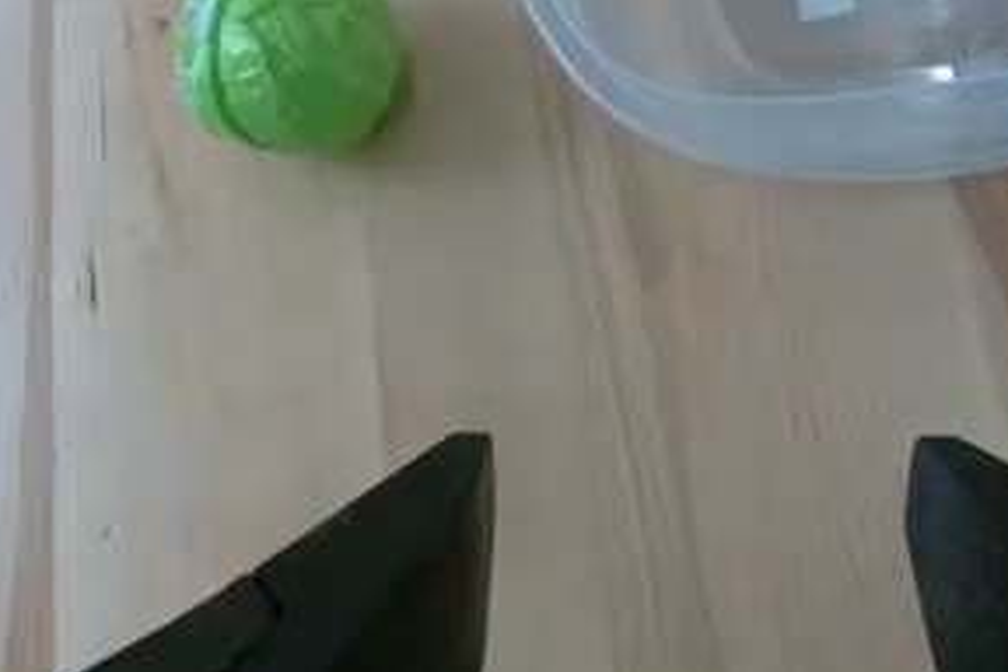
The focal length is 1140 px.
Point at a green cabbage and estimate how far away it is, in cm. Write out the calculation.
Pixel: (295, 43)
Opposite edges: (176, 49), (404, 49)
Span in the image = 404 - 176 = 228 px
True span ~ 5.1 cm
Distance from the camera = focal length * true span / span in the image = 1140 * 5.1 / 228 = 25.5 cm
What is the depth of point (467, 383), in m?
0.253
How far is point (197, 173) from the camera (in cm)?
28.7
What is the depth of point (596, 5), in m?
0.273
